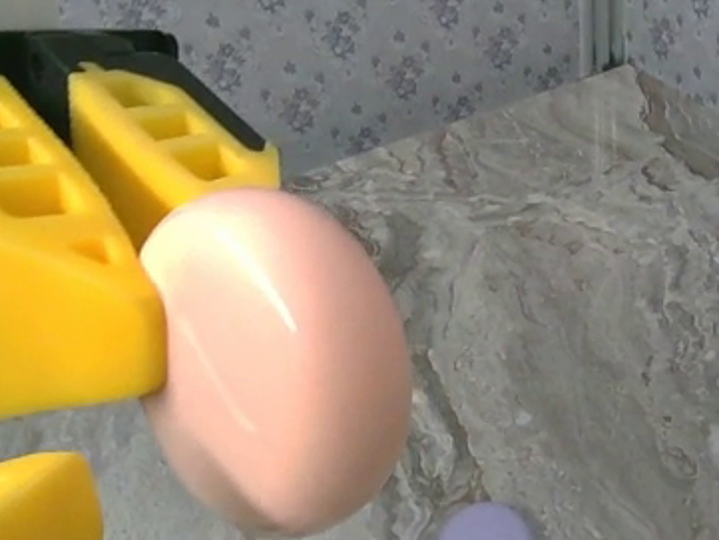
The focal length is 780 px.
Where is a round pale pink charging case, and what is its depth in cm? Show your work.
Location: (281, 407)
Opposite edges: (275, 191), (279, 532)
Apparent span = sqrt((279 - 275)^2 + (532 - 191)^2) = 341 px
Actual span: about 4.4 cm
Depth = focal length * actual span / apparent span = 780 * 4.4 / 341 = 10.1 cm
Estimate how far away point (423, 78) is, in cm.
83.1
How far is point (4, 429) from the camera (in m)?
0.508
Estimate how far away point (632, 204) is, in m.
0.641
